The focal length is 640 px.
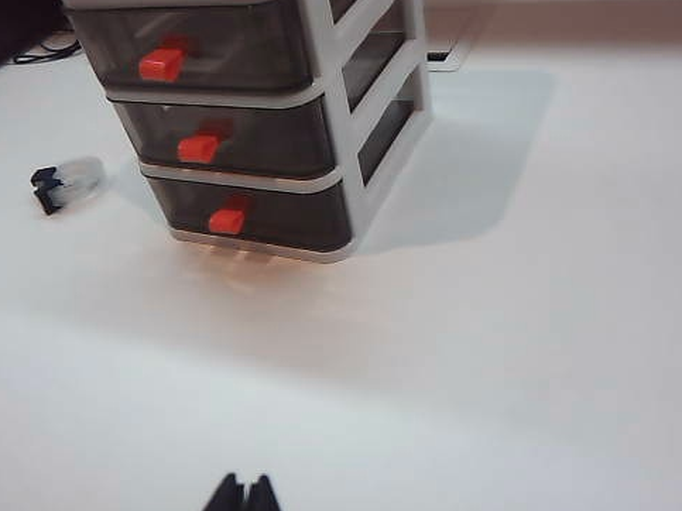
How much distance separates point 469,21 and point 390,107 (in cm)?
19.4

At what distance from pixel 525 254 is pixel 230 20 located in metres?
0.185

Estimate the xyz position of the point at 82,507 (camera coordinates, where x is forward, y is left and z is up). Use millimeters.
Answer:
(272, 111, -108)

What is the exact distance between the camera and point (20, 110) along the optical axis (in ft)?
1.956

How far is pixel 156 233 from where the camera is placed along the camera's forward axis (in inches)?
16.21

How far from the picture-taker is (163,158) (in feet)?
1.177

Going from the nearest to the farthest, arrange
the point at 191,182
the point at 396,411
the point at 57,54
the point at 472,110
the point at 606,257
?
the point at 396,411 → the point at 606,257 → the point at 191,182 → the point at 472,110 → the point at 57,54

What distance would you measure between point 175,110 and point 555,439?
0.235 metres

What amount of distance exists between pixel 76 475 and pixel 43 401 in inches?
2.13

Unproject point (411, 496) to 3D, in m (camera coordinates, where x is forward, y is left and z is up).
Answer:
(0.251, -0.027, -0.093)

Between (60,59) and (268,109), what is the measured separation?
1.585 feet

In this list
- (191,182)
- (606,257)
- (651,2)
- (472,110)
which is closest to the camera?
(606,257)

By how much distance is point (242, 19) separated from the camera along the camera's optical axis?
0.880 feet

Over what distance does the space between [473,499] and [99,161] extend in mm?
364

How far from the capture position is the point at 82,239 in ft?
1.383

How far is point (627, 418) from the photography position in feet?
0.853

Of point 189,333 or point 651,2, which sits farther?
point 651,2

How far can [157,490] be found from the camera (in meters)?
0.272

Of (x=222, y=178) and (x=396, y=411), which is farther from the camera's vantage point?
(x=222, y=178)

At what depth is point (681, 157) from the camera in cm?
37.0

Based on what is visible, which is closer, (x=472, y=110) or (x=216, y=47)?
(x=216, y=47)

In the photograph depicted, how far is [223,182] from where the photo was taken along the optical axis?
34.6 cm

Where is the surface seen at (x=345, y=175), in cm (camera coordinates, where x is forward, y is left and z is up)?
(33.3, -0.2, 4.1)
